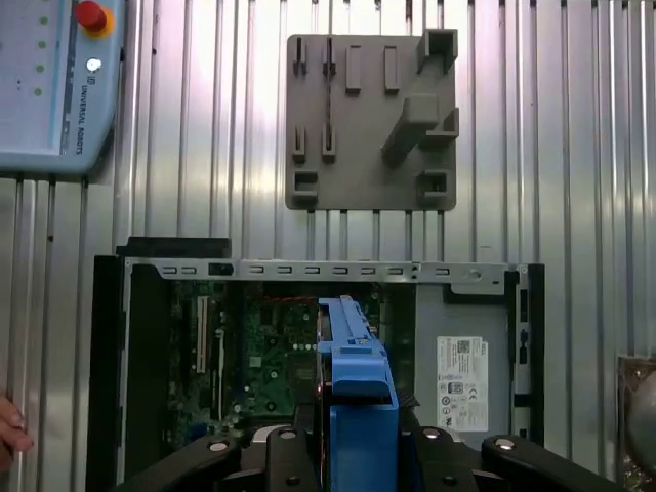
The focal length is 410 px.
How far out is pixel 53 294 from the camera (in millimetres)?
492

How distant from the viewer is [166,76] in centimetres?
50.7

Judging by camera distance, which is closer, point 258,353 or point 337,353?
point 337,353

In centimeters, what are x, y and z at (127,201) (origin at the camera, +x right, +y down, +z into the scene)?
(-24.4, -6.1, 49.9)

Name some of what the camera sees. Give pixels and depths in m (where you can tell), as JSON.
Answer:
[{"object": "white sticker", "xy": [460, 380], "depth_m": 0.335}, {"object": "pendant", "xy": [50, 83], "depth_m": 0.468}, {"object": "red button", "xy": [91, 15]}]

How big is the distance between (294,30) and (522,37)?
292 millimetres

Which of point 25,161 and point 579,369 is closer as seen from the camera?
point 25,161

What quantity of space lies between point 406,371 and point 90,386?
0.262 meters

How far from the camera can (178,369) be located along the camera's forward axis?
46.9 cm

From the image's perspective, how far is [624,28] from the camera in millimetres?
523

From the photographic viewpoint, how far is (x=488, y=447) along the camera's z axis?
0.110 meters

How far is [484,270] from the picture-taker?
32.7cm

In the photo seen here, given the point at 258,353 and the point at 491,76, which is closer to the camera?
the point at 258,353

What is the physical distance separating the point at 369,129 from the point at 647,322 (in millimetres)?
420

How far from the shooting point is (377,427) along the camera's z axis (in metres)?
0.124

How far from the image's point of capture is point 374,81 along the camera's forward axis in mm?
498

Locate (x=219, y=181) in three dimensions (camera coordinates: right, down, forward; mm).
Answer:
(-130, -85, 501)

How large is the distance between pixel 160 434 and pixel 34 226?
0.297m
